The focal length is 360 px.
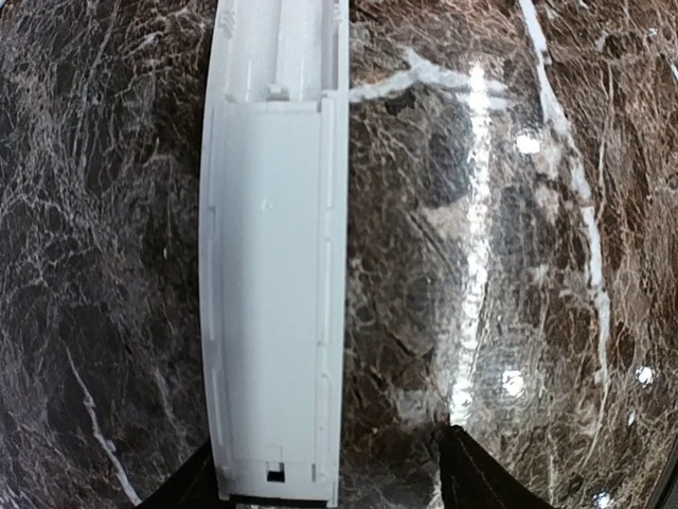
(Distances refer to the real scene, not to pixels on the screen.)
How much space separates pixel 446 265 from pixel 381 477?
67 millimetres

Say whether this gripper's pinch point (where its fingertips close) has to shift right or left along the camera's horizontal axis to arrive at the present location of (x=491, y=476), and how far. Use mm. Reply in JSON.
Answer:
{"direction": "right", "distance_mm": 33}

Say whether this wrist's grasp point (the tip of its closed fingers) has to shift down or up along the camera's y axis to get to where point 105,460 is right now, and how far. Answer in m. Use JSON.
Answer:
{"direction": "down", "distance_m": 0.019}

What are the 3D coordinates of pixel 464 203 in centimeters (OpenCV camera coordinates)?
(3.5, -1.4, 8.9)

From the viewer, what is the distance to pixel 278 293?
0.222ft

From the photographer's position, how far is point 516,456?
95 mm

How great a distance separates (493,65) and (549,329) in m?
0.077

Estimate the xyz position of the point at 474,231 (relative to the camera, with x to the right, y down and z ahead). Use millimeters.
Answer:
(37, -6, 89)

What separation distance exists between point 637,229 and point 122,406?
175 millimetres

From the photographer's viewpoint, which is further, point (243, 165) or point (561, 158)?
point (561, 158)

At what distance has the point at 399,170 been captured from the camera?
3.48 inches

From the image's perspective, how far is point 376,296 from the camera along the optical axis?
0.091 m

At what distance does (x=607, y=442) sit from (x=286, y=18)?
0.550 ft

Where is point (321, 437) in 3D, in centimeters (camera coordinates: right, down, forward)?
(-0.2, 3.8, 7.0)

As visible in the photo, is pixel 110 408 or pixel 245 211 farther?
pixel 110 408

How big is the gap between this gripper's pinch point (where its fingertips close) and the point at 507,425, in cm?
5.2

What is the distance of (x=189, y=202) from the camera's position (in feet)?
0.295

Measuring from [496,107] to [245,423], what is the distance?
0.100 meters

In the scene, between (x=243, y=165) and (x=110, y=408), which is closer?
(x=243, y=165)

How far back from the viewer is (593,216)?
8.8 centimetres

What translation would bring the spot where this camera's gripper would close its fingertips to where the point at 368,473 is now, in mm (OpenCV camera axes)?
(9, 12, 4)

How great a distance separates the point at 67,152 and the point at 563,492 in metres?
0.208

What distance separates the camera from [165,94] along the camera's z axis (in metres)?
0.087

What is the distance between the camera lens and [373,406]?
0.094 metres

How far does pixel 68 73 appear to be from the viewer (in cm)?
8.7
